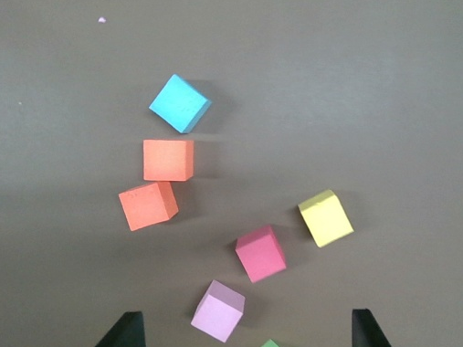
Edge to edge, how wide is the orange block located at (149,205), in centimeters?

7.6 centimeters

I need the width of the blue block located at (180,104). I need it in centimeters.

6.5 centimeters

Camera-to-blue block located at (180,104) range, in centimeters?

50.7 centimeters

